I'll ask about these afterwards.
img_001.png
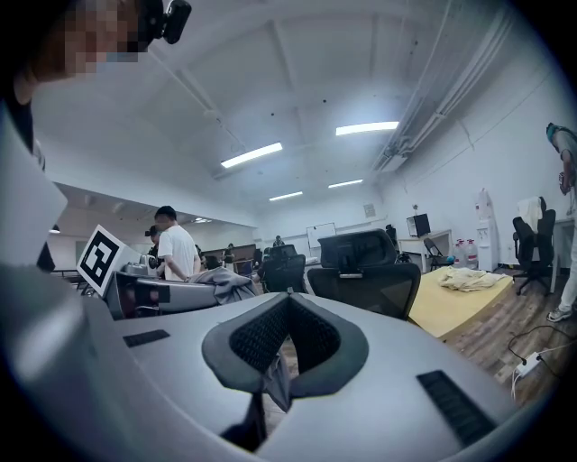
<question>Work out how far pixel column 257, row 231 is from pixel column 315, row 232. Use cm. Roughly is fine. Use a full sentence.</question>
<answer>Measured point to point, pixel column 257, row 231 and pixel column 315, row 232 are 241 cm apart.</answer>
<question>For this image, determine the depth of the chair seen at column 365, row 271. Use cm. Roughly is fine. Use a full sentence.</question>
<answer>The distance between the lens and the chair seen at column 365, row 271 is 49 cm.</answer>
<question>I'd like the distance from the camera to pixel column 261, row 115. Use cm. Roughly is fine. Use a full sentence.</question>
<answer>Looking through the camera, pixel column 261, row 115 is about 224 cm away.</answer>
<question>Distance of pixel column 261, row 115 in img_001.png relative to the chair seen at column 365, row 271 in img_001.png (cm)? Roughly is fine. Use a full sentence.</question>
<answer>The chair seen at column 365, row 271 in img_001.png and pixel column 261, row 115 in img_001.png sit about 312 cm from each other.</answer>
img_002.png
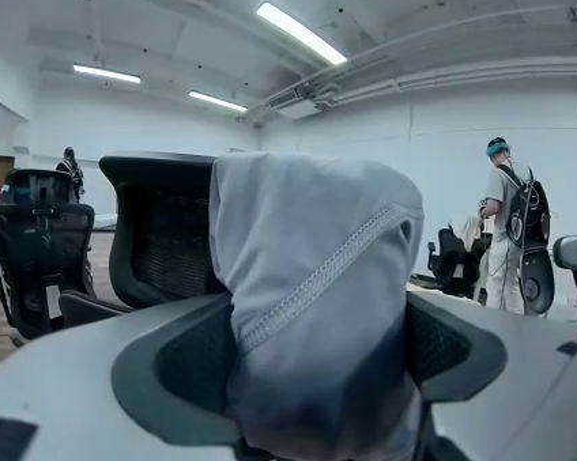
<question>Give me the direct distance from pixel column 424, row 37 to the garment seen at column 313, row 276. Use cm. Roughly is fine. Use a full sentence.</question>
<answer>The straight-line distance between pixel column 424, row 37 and the garment seen at column 313, row 276 is 321 cm.</answer>
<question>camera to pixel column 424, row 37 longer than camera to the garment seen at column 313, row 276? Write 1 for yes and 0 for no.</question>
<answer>1</answer>
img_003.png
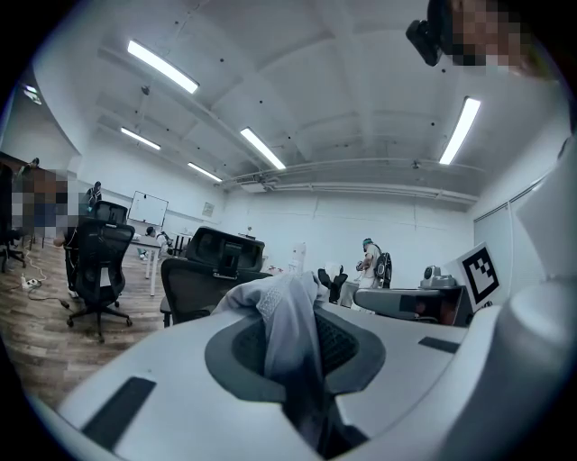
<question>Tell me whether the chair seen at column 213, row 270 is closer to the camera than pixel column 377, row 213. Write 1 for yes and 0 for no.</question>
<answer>1</answer>
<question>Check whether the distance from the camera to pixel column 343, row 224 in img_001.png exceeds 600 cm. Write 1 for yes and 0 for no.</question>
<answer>0</answer>
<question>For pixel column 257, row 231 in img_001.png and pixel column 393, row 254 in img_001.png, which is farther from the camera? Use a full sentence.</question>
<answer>As for pixel column 257, row 231 in img_001.png and pixel column 393, row 254 in img_001.png, the farther away is pixel column 257, row 231 in img_001.png.</answer>
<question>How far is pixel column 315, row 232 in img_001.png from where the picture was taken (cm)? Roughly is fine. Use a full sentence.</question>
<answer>The picture puts pixel column 315, row 232 in img_001.png at a depth of 533 cm.</answer>
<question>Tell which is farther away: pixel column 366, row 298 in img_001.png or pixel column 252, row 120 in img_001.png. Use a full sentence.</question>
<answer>Of pixel column 366, row 298 in img_001.png and pixel column 252, row 120 in img_001.png, the more remote from the camera is pixel column 252, row 120 in img_001.png.</answer>
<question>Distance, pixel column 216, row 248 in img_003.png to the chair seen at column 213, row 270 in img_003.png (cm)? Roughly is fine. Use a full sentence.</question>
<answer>The segment joining pixel column 216, row 248 in img_003.png and the chair seen at column 213, row 270 in img_003.png has a length of 9 cm.</answer>
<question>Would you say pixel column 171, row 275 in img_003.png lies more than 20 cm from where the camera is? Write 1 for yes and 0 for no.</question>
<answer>1</answer>
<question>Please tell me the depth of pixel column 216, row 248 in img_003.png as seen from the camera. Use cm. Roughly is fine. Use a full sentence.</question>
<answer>Looking through the camera, pixel column 216, row 248 in img_003.png is about 51 cm away.</answer>
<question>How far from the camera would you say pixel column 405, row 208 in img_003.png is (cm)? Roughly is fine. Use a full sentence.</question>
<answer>Pixel column 405, row 208 in img_003.png has a depth from the camera of 265 cm.</answer>
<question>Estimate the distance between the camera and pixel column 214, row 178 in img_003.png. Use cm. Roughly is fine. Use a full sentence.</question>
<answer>Pixel column 214, row 178 in img_003.png has a depth from the camera of 408 cm.</answer>
